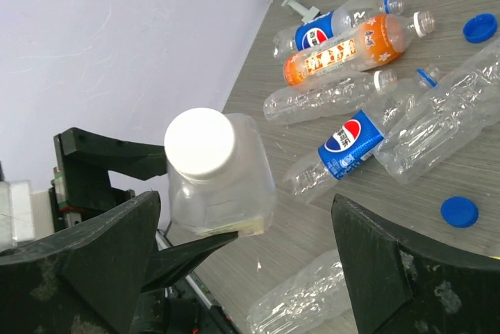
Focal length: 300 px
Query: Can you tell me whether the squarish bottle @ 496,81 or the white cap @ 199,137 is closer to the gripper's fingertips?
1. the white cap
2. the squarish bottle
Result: 1. the white cap
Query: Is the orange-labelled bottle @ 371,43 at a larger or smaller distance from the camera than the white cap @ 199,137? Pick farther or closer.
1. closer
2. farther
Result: 2. farther
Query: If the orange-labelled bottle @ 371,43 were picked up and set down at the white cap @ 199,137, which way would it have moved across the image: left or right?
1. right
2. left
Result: 2. left
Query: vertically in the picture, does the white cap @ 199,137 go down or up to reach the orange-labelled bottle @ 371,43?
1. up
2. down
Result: 1. up
